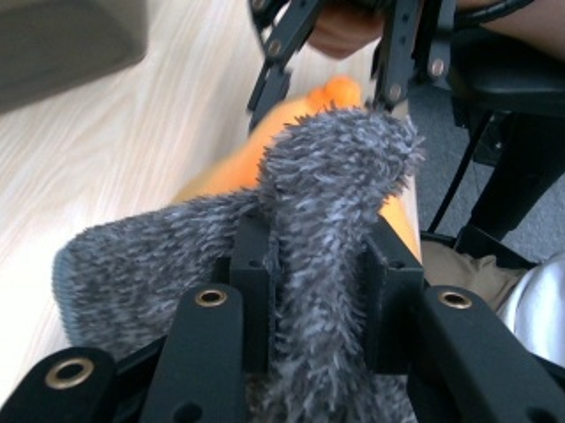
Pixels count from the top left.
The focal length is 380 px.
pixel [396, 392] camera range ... 84 mm
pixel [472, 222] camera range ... 540 mm
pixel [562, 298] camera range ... 326 mm
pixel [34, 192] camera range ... 244 mm
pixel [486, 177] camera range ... 1280 mm
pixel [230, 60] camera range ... 349 mm
